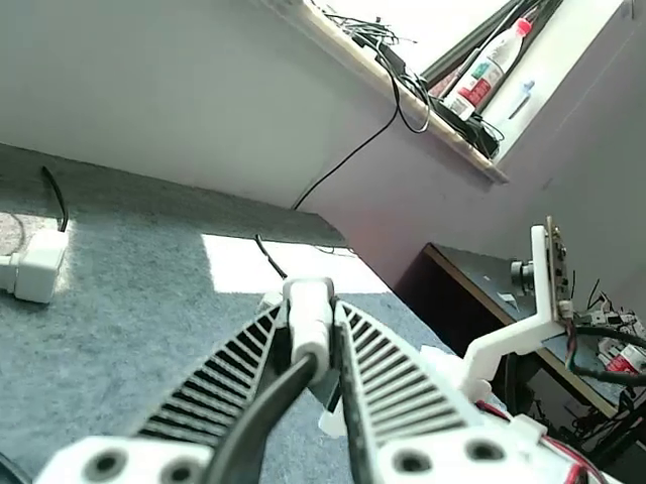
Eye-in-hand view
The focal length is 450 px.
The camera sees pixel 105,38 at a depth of 41.8 cm.
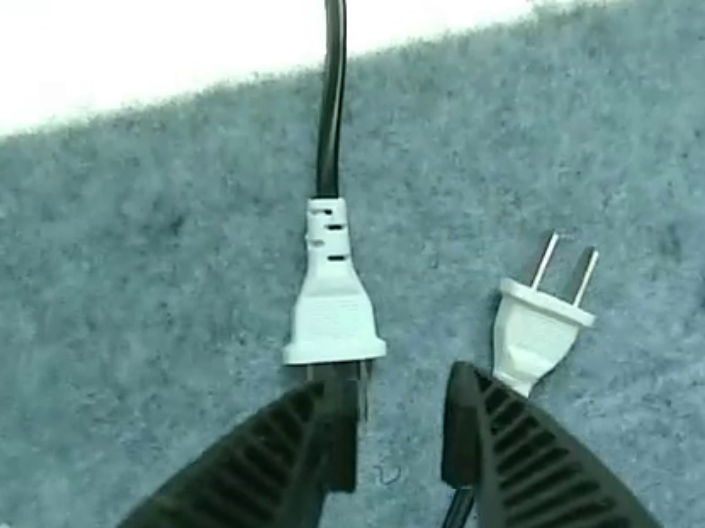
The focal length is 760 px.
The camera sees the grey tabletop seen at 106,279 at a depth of 19.5 cm.
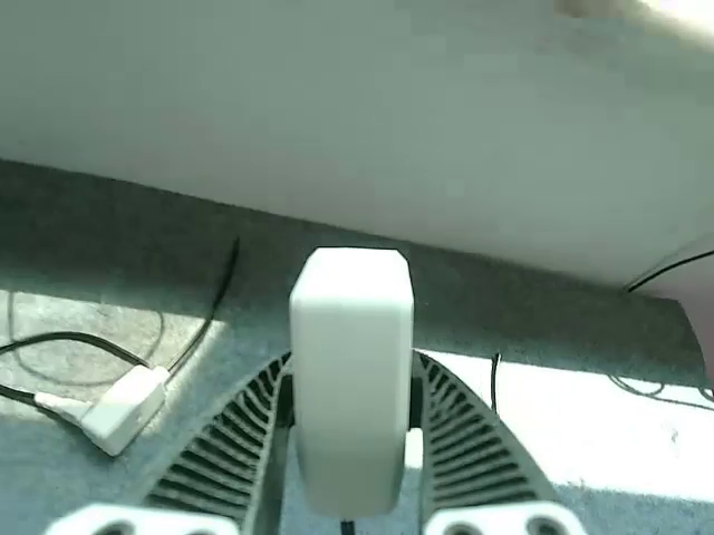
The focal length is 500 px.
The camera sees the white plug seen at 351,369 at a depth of 10.2 cm.
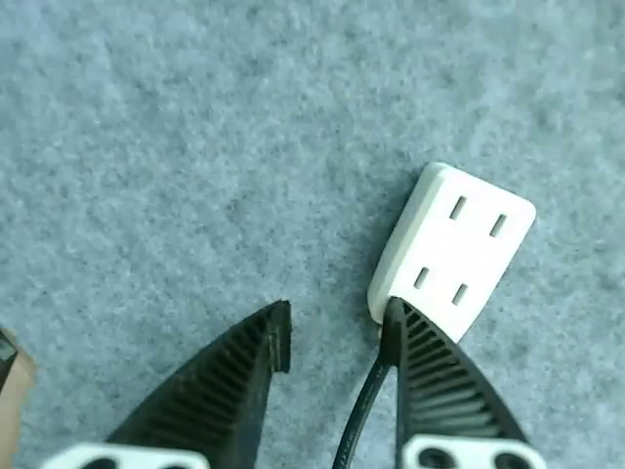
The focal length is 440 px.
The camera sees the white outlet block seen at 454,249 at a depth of 11.8 cm.
